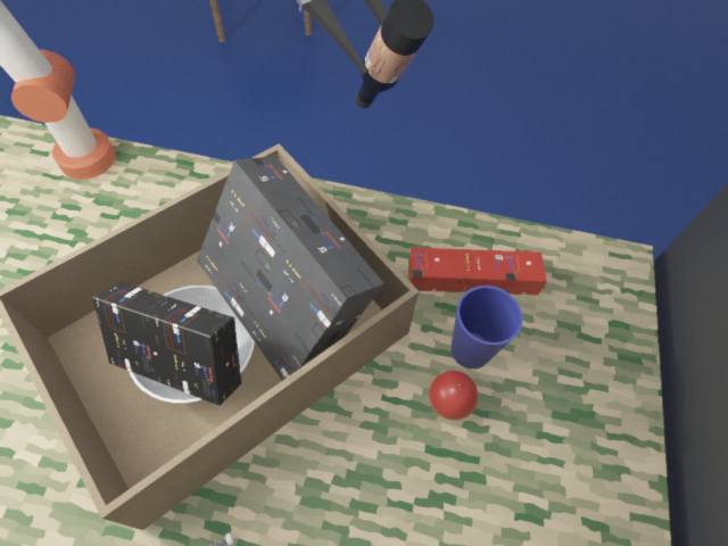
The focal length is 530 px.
| depth to the bottle at x=394, y=48 | 28 inches |
| camera-to-box at x=170, y=341 distance | 23 inches |
| shallower of the spot at pixel x=698, y=106 and the spot at pixel x=92, y=382 | the spot at pixel x=92, y=382 |
| d(the spot at pixel x=698, y=106, the bottle at x=394, y=48) | 81 inches |
| the spot at pixel x=90, y=317 camera range | 29 inches |
| closest between the spot at pixel x=258, y=224 and the spot at pixel x=617, y=262 | the spot at pixel x=258, y=224 |
